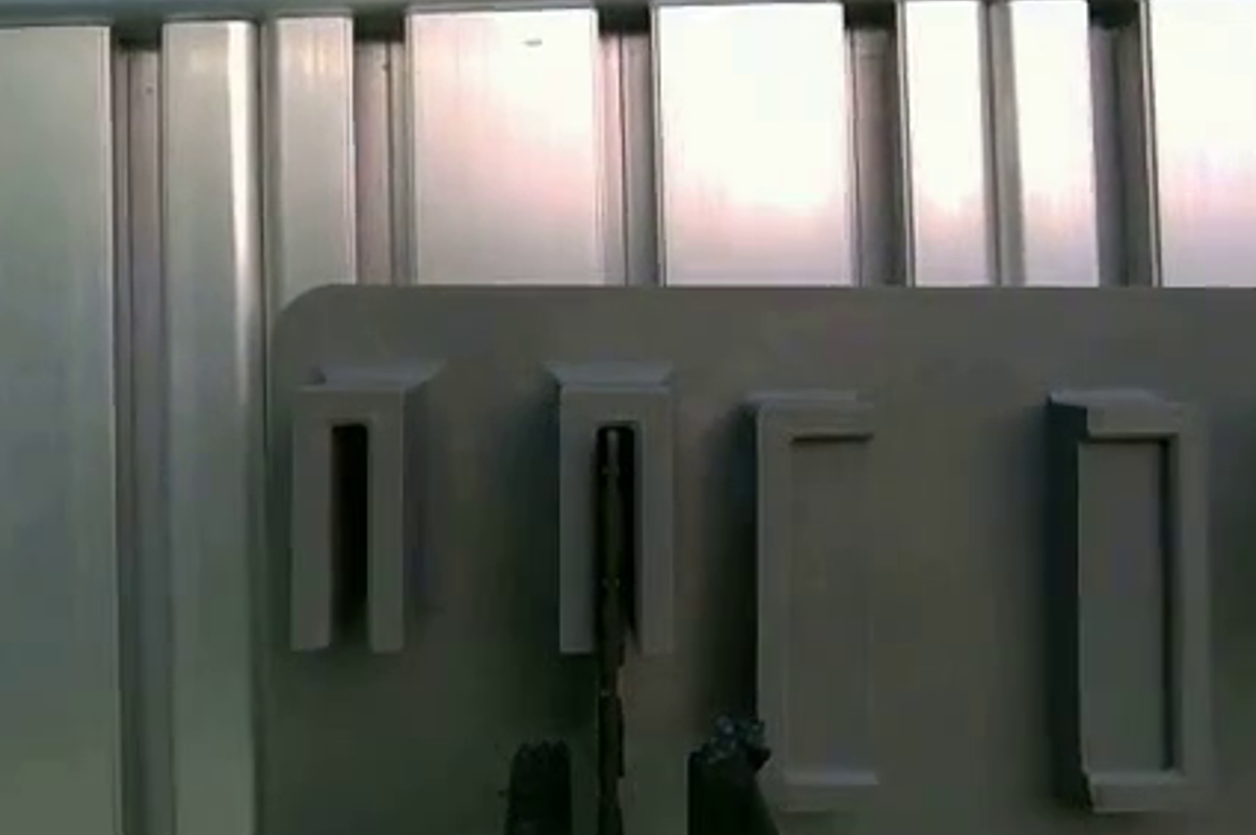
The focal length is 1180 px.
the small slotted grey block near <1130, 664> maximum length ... 60 mm
